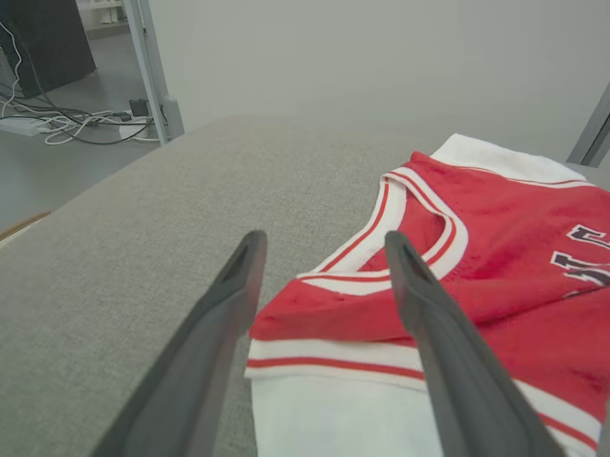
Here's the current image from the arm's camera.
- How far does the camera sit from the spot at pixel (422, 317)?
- Approx. 7.3cm.
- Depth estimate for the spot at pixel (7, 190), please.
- Approx. 100.2cm.
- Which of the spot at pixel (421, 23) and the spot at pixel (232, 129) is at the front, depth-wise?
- The spot at pixel (232, 129).
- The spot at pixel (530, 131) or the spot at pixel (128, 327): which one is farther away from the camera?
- The spot at pixel (530, 131).
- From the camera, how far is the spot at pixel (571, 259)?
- Approx. 19.0cm.
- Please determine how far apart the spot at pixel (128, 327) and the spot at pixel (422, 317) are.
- Approx. 16.8cm.
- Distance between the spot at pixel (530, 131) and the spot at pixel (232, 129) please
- Approx. 56.7cm.
